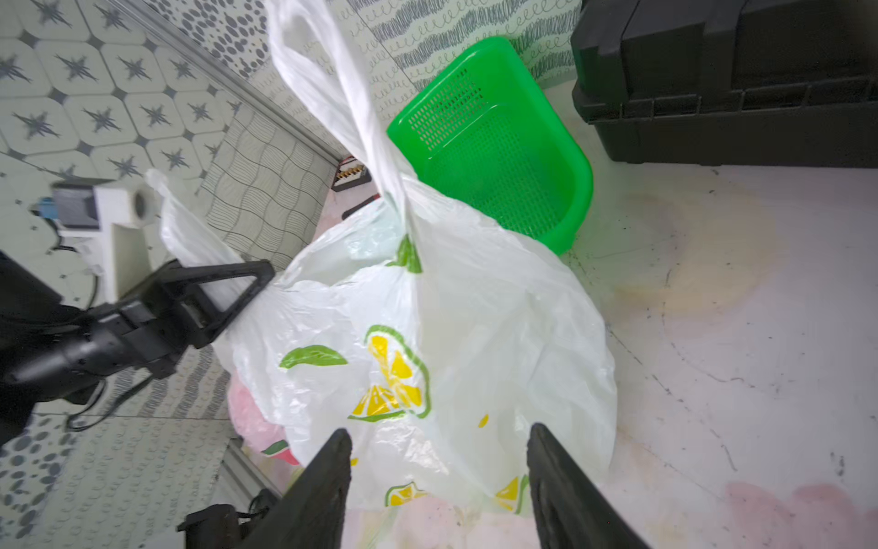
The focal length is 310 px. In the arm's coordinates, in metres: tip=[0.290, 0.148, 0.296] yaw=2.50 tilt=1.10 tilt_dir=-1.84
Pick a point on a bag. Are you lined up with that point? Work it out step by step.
Bag: at (422, 334)
Where the gripper would land if it went straight down: (589, 453)
Gap right in the picture ≈ -0.038 m
Gap up in the picture ≈ 0.051 m
Picture right, in the arm's axes = (cos(yaw), sin(yaw)) = (cos(2.50), sin(2.50)) = (-0.801, 0.598)
Picture up, in the arm's axes = (-sin(yaw), cos(yaw)) = (-0.598, -0.801)
Move = gap right · picture right + gap up · picture up = -0.038 · (-0.801, 0.598) + 0.051 · (-0.598, -0.801) = (0.000, -0.064) m
New position = tip + move = (0.290, 0.148) + (0.000, -0.064) = (0.290, 0.084) m
Distance to move = √(0.000² + (-0.064)²) = 0.064 m
Lined up (within 0.02 m)? 0.064 ≥ 0.02, so no
